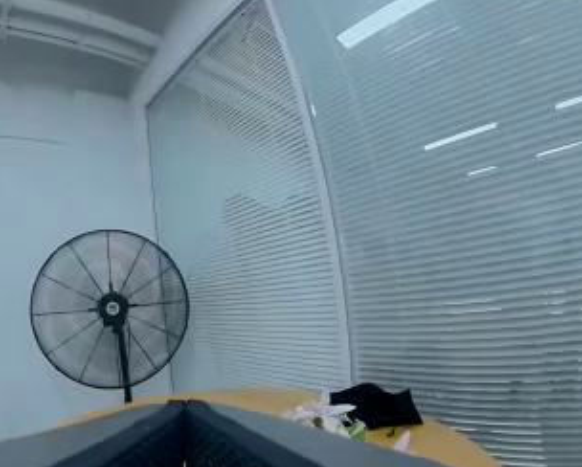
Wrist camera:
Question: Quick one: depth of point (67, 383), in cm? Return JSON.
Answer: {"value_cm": 111.7}

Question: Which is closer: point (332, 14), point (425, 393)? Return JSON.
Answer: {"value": "point (425, 393)"}

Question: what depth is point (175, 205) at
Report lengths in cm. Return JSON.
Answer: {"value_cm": 151.2}

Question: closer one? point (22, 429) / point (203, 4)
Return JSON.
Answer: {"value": "point (22, 429)"}

